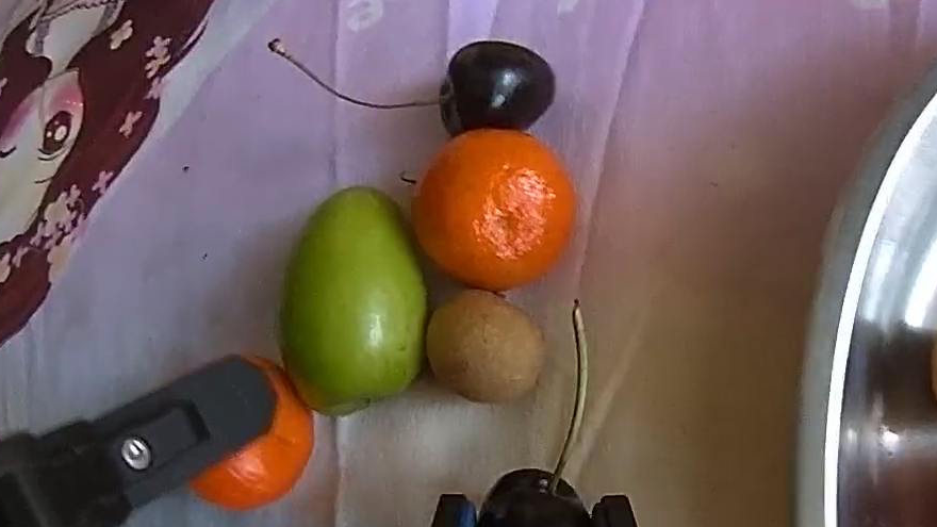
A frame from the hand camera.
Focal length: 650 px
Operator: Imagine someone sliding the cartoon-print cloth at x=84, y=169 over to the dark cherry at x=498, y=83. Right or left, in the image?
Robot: right
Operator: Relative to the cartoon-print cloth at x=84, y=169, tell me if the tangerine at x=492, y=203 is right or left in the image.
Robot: right
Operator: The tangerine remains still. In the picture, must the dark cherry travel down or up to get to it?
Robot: down
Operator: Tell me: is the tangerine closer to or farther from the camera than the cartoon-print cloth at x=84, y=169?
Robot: closer
